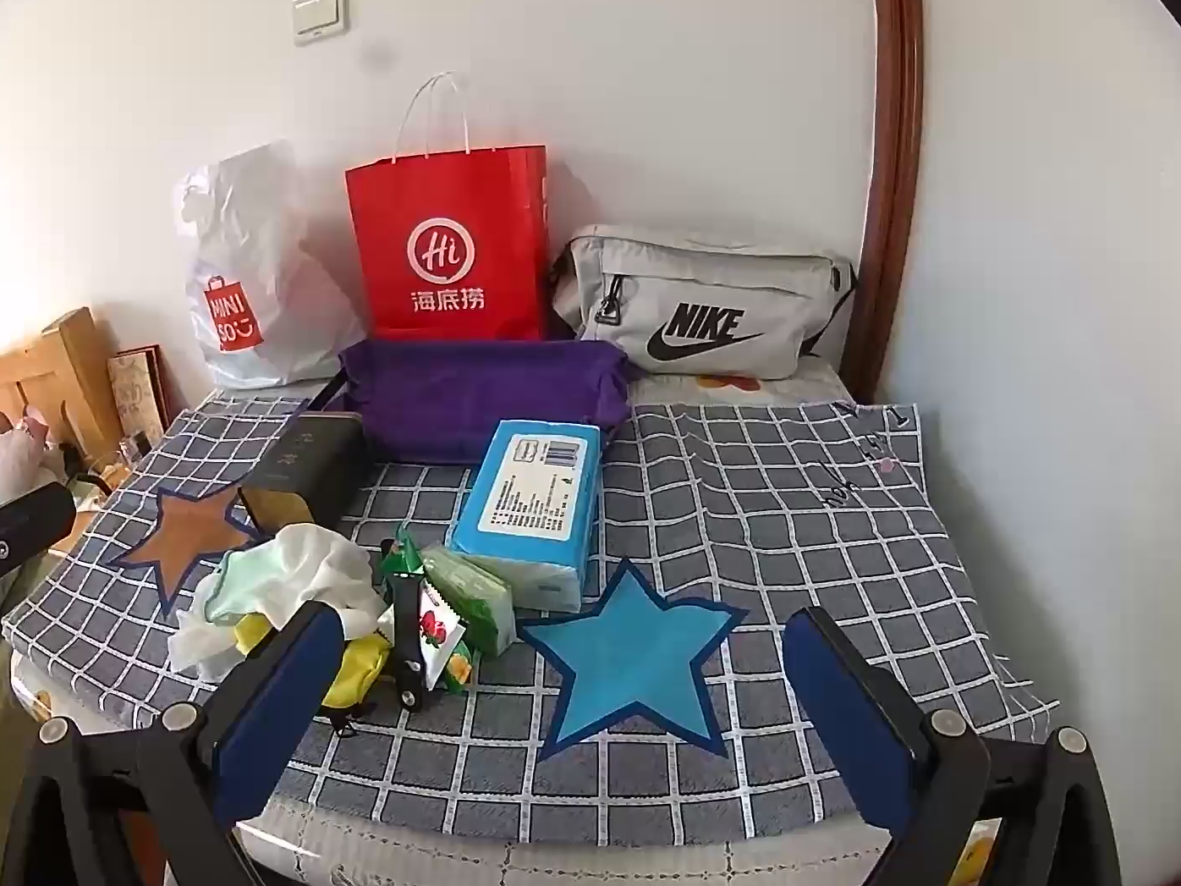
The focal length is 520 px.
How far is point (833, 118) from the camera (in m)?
0.544
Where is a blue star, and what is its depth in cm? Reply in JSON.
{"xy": [634, 656], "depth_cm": 32.6}
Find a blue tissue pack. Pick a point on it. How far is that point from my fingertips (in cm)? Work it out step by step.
Where the fingertips would meet: pixel (567, 602), depth ≈ 12.9 cm
Blue tissue pack: pixel (525, 522), depth ≈ 35.9 cm
Ahead = object depth - fingertip depth = 35.9 - 12.9 = 23.0 cm
Right of the fingertips ≈ -2.7 cm
Down from the fingertips ≈ 0.8 cm
Straight-line distance = √(ahead² + right² + down²) = √(23.0² + (-2.7)² + 0.8²) = 23.2 cm
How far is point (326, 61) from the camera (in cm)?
51.7
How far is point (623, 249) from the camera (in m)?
0.581
